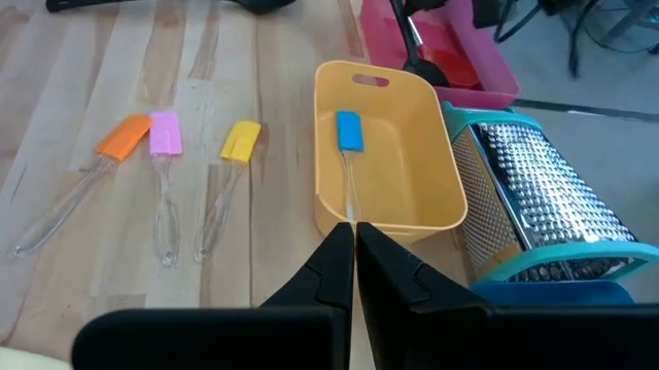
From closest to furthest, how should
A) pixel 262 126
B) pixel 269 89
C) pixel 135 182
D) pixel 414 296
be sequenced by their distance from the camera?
1. pixel 414 296
2. pixel 135 182
3. pixel 262 126
4. pixel 269 89

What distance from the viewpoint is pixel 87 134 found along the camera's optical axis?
351 mm

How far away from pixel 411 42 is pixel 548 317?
530 mm

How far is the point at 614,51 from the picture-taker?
269.8 cm

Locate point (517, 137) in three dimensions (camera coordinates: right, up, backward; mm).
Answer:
(209, 51, -369)

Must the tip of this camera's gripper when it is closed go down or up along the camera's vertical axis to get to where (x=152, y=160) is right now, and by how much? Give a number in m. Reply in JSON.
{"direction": "up", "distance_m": 0.042}

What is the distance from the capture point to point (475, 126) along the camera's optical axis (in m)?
0.380

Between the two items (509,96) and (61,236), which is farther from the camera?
(509,96)

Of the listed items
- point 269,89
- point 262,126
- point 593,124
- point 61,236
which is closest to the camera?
point 61,236

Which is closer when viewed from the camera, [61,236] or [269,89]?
[61,236]

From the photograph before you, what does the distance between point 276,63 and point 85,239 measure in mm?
316

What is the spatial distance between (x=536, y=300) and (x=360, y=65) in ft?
0.998

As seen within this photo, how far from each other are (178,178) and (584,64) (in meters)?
3.104

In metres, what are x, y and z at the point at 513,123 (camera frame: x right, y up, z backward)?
(0.213, 0.068, -0.385)

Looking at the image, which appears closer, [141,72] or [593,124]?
[141,72]

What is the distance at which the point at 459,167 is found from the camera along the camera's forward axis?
1.241 feet

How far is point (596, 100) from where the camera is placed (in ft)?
7.428

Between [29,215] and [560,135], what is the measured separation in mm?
2371

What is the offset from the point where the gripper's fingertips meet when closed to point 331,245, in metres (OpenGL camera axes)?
(-0.010, 0.002, 0.022)

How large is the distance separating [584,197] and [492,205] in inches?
3.39

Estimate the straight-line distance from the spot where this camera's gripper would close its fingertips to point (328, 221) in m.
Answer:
0.201

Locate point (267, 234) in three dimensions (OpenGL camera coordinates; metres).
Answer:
(-0.062, -0.052, -0.341)

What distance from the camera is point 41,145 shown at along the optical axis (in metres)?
0.333

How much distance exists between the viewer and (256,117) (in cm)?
41.5

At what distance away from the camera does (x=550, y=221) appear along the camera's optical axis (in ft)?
0.960

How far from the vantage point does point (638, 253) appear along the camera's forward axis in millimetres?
279

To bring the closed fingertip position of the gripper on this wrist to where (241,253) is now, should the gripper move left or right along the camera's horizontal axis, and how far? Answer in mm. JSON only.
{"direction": "left", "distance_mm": 95}
